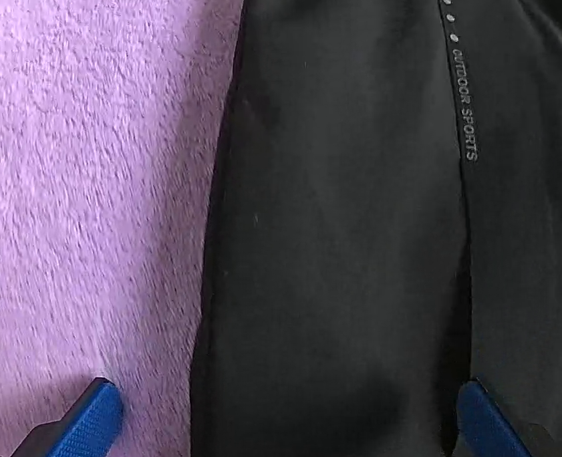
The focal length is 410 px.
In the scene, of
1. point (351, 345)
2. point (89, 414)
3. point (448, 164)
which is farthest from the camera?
point (448, 164)

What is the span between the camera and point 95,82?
5.05 inches

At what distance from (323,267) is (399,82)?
2.89 inches

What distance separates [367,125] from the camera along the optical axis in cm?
12.9

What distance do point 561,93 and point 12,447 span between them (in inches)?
10.01

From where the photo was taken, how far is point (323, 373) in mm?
108

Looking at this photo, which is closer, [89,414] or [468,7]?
[89,414]

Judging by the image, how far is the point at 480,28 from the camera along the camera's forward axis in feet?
0.503

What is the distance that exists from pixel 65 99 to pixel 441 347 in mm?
150

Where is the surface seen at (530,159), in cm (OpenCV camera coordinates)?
(9.8, -3.0, 14.2)

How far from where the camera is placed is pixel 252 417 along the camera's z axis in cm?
10.2

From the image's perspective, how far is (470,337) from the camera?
123mm

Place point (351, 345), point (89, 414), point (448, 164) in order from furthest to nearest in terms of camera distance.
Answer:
point (448, 164), point (351, 345), point (89, 414)

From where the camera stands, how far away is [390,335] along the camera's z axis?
0.382 ft

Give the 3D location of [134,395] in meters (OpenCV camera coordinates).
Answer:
(-0.045, 0.049, 0.112)

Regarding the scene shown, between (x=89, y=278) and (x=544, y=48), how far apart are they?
0.216 metres

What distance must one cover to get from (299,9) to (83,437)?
0.145 m

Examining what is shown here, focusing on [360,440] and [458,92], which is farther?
[458,92]

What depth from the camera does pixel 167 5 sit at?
0.141m

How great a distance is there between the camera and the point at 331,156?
0.398ft

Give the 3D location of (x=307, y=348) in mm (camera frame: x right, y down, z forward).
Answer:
(7, 32, 108)
